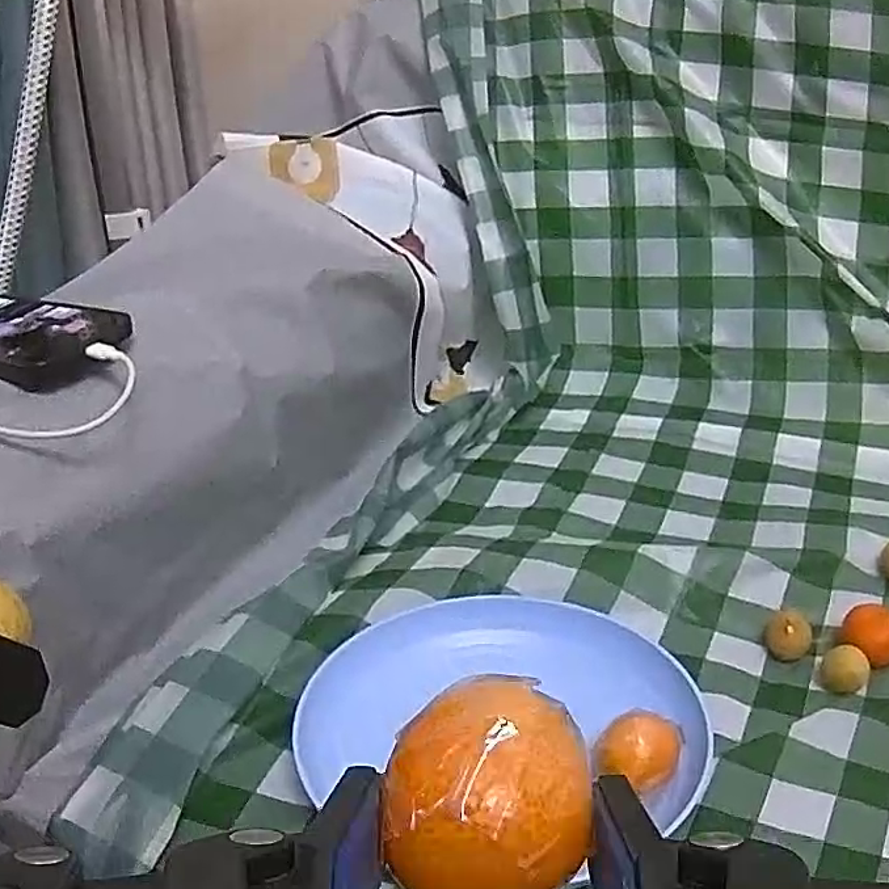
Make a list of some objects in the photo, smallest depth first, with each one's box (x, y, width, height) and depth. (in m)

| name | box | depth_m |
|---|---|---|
| orange fruit | [594, 711, 89, 85] | 0.436 |
| blue plate | [292, 595, 423, 239] | 0.483 |
| small yellow-brown fruit | [818, 642, 54, 53] | 0.504 |
| small yellow-brown fruit | [763, 608, 50, 54] | 0.533 |

